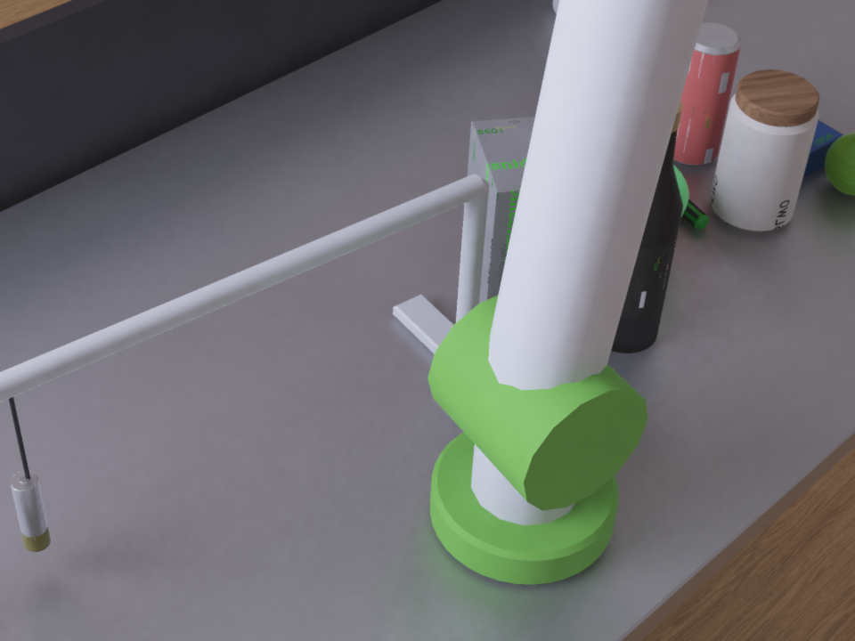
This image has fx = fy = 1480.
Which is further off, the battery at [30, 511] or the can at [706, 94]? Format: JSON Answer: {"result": "can"}
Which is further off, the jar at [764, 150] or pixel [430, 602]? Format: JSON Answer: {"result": "jar at [764, 150]"}
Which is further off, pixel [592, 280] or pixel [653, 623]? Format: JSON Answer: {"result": "pixel [653, 623]"}
